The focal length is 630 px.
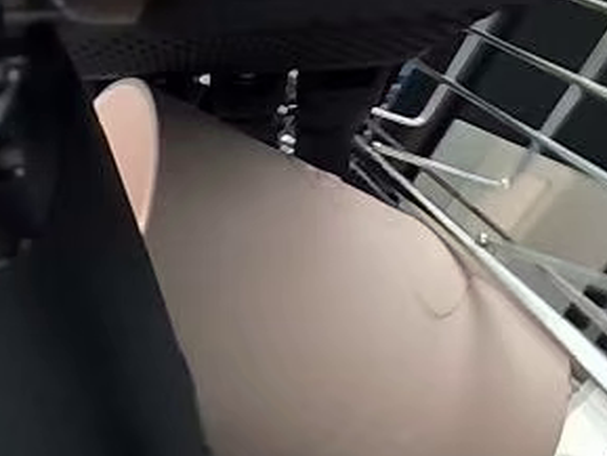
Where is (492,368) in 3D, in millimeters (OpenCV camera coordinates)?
(36, 28, 138)

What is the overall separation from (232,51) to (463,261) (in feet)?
0.249

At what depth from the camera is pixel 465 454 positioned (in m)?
0.134

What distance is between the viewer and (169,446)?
0.071 meters

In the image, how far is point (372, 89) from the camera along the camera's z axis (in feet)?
0.474

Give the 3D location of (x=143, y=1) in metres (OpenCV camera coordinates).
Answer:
(-0.014, -0.020, 0.054)

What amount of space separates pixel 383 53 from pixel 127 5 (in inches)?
1.54

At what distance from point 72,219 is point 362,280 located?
0.069 metres

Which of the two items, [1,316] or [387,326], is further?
[387,326]

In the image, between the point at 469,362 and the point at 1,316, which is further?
the point at 469,362

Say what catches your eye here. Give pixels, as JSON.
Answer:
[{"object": "cup", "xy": [358, 354]}]

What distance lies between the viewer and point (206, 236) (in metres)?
0.098

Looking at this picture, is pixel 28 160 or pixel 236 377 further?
pixel 236 377

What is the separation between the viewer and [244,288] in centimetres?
10.1

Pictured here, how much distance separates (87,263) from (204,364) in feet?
0.138

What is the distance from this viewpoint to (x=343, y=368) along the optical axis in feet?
0.377

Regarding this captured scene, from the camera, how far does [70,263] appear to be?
0.057 m

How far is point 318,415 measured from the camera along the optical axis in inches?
4.44
